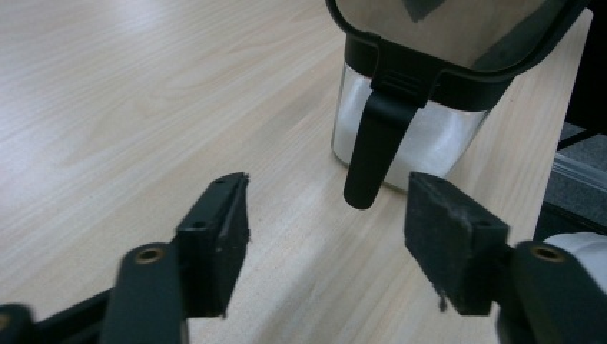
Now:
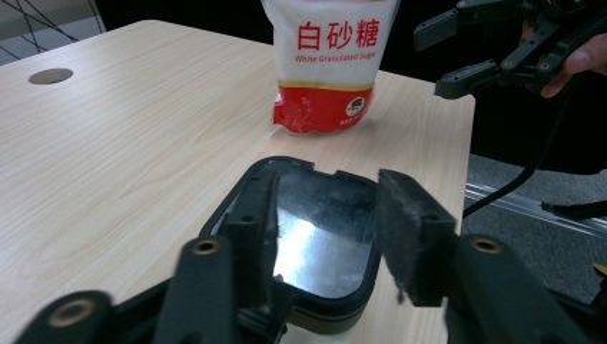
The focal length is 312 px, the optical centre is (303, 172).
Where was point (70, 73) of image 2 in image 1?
out of view
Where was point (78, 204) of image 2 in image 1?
[191, 54]
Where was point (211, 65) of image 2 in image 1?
out of view
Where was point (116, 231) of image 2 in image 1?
[226, 77]
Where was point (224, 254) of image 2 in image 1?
on the gripper
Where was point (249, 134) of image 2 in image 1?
hidden
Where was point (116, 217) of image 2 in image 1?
[225, 67]
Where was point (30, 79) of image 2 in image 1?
out of view
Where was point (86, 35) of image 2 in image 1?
out of view
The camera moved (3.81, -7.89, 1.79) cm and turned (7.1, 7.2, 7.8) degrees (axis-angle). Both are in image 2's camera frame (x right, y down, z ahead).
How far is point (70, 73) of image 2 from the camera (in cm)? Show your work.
In image 1: out of view, so can't triangulate
Estimated depth ~ 41.2 cm
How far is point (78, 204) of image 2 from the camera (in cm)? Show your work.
In image 1: (191, 54)
Lens distortion: small
Corrected for the turn = (191, 54) rotated by (-7.1, -7.2, -7.8) degrees = (136, 110)
Shift in y = 110 - 204 = -94 px
Pixels from centre = 110 - 172 = -62 px
Depth = (focal length * move down - pixels from centre * move ahead) / shift = (312 * (-7.89) - (-62) * 1.79) / (-94) = (-2461.68 - (-110.98)) / (-94) = -2350.7 / (-94) = 25.0 cm
